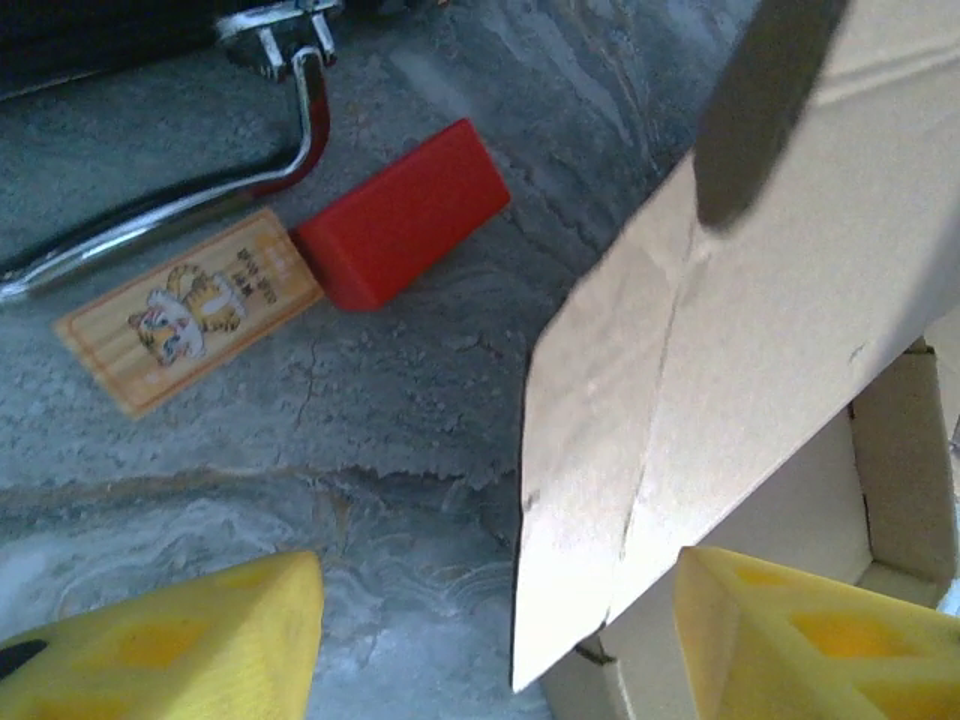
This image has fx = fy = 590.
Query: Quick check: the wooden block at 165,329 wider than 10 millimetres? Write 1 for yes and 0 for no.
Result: 1
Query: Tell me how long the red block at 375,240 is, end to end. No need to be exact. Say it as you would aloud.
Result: Sixty-four millimetres
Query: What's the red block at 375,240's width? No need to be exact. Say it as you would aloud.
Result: Twenty-nine millimetres
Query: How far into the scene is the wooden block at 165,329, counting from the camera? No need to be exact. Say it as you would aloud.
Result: One hundred forty-six millimetres
